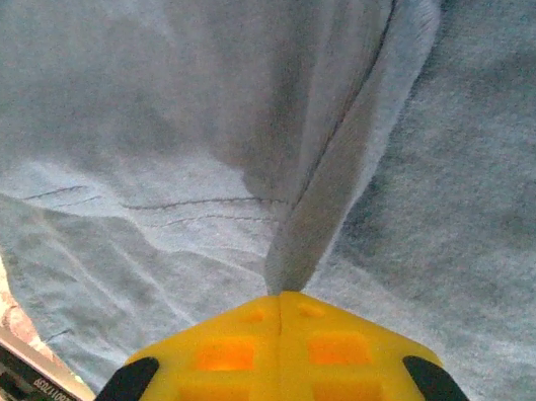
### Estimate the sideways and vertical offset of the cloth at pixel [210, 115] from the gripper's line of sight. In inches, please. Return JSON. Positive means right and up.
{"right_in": -0.7, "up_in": 1.6}

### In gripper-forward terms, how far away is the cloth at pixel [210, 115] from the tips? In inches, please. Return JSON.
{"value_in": 1.0}

